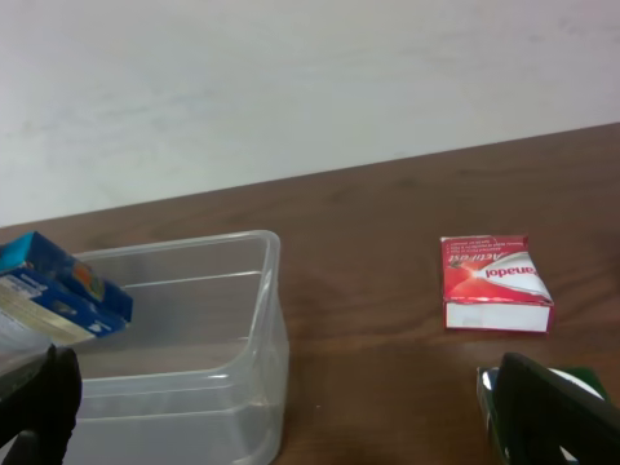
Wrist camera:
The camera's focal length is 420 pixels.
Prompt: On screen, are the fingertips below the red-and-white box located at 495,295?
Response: yes

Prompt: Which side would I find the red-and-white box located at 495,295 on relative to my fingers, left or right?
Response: right

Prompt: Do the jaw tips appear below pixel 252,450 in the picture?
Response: no

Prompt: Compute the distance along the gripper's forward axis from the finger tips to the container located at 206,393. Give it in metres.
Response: 0.071 metres

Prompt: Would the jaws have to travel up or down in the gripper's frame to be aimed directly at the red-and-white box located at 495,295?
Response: down

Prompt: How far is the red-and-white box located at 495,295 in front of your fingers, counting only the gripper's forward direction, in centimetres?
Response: 17.8 centimetres

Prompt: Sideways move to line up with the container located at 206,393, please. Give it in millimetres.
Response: left: 37 millimetres

